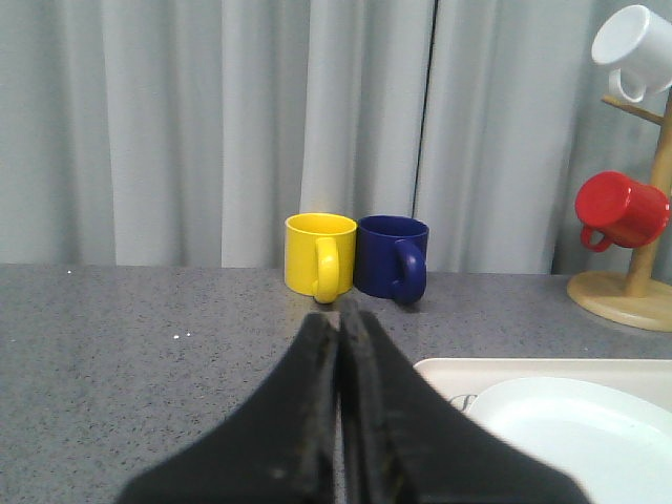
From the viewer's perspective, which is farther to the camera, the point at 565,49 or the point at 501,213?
the point at 501,213

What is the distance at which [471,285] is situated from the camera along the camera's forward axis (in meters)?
0.684

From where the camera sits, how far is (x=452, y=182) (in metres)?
0.686

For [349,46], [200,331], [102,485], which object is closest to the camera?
[102,485]

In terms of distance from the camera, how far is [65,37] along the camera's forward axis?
0.634m

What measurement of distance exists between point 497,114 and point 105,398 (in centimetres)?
54.8

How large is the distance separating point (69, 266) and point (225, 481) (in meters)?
0.709

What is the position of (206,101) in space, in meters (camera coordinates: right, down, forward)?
(-0.169, -0.165, 0.668)

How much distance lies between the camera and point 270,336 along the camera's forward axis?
52.8cm

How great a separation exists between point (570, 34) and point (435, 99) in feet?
0.582

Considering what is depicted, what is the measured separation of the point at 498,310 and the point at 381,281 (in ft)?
0.464

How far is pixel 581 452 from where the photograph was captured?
38.7cm

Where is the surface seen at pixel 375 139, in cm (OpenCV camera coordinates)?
(5.0, -11.6, 66.9)

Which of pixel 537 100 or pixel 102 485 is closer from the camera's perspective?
pixel 102 485

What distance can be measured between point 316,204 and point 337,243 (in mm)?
102

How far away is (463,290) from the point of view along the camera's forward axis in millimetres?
667

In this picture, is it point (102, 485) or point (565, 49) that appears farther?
point (565, 49)

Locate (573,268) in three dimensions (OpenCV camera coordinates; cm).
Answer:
(33.9, 5.7, 74.2)

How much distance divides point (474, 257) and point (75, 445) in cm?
53.7

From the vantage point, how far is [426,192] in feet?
2.217

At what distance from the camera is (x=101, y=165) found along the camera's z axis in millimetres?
676

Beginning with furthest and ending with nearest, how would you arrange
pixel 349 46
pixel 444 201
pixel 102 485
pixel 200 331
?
pixel 444 201
pixel 349 46
pixel 200 331
pixel 102 485

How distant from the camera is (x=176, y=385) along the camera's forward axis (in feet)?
1.450
